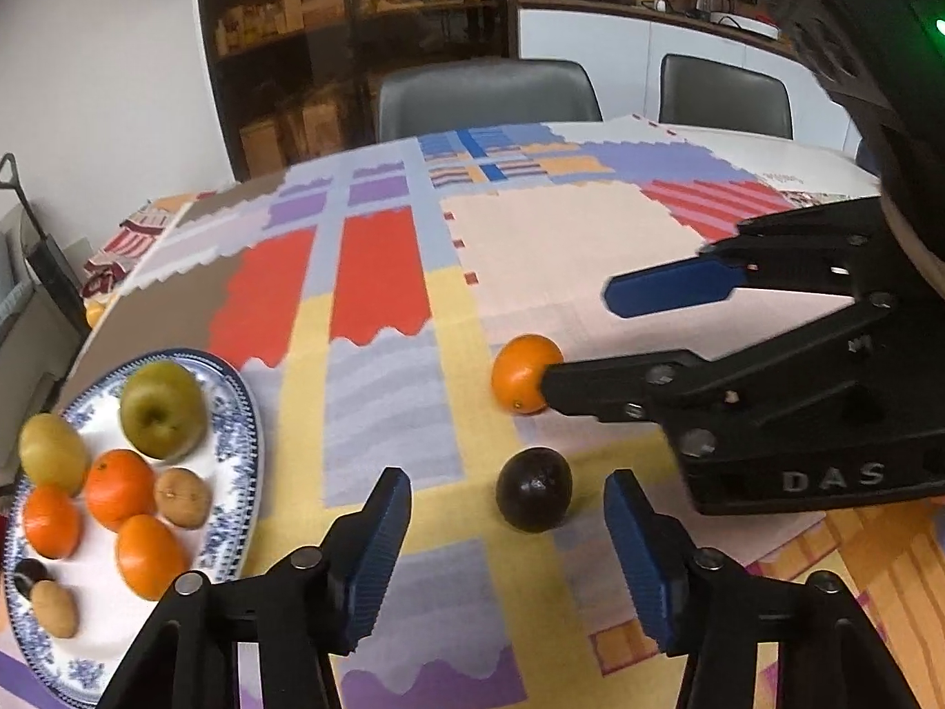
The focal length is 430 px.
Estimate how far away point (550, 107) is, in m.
0.591
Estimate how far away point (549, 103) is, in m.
0.589
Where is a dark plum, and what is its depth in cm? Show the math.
Location: (534, 497)
Edges: (494, 490), (572, 490)
Apparent size = 572 - 494 = 78 px
Real size ≈ 2.7 cm
Depth = focal length × real size / apparent size = 430 × 2.7 / 78 = 14.9 cm
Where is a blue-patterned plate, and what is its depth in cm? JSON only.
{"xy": [239, 445], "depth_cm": 16.1}
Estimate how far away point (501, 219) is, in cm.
32.0
